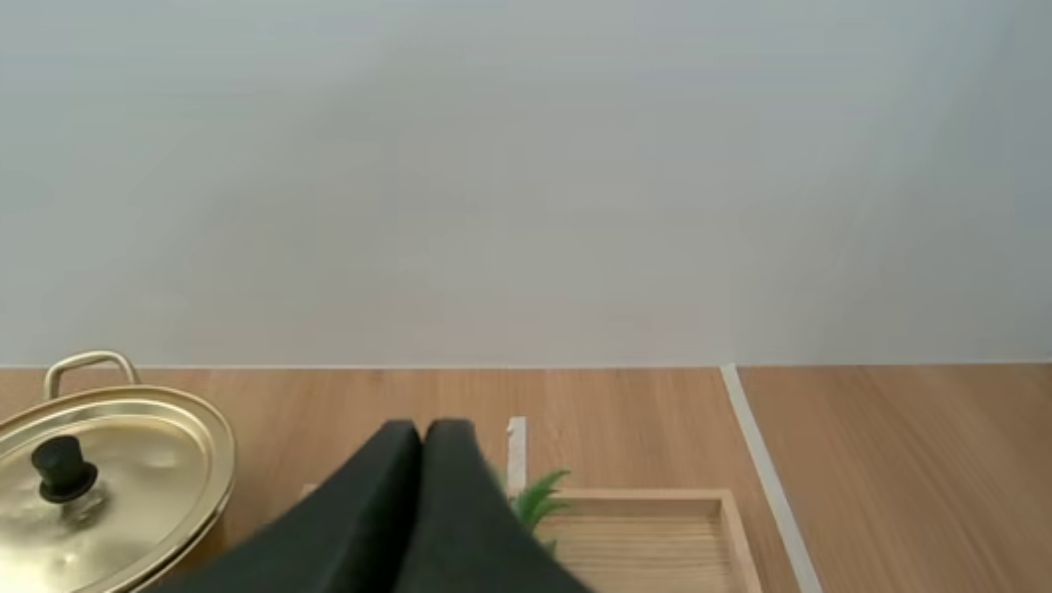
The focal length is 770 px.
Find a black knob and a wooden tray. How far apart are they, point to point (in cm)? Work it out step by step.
Black knob: pixel (68, 476), depth ≈ 39.3 cm
Wooden tray: pixel (662, 554), depth ≈ 43.9 cm
Offset in the image plane ≈ 32.0 cm
Depth offset = 43.9 - 39.3 = 4.6 cm
Distance = √(offset in the image plane² + depth offset²) = √(32.0² + 4.6²) = 32.3 cm
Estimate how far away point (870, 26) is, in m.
0.475
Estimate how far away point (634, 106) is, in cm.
50.4
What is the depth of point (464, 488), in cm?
9.1
